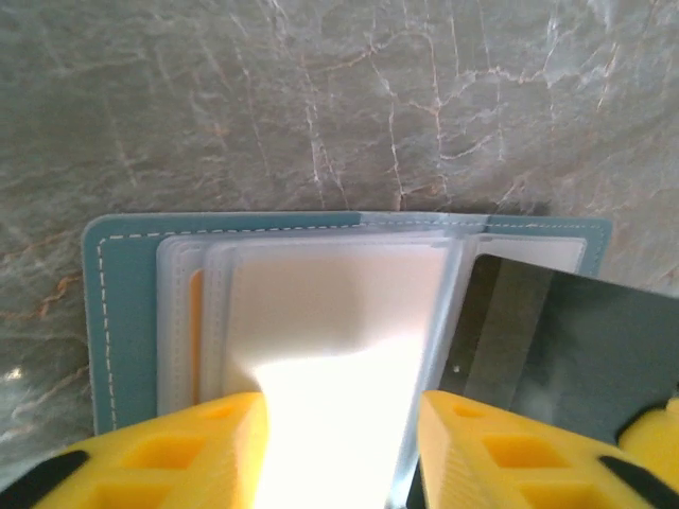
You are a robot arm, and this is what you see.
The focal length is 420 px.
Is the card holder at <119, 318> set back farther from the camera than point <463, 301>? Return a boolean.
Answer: false
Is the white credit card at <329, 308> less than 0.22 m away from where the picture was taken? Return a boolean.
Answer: true
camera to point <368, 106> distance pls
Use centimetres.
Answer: 9 cm
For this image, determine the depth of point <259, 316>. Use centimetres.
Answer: 9 cm
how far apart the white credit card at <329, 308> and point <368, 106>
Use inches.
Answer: 2 in
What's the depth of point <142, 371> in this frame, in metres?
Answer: 0.08 m
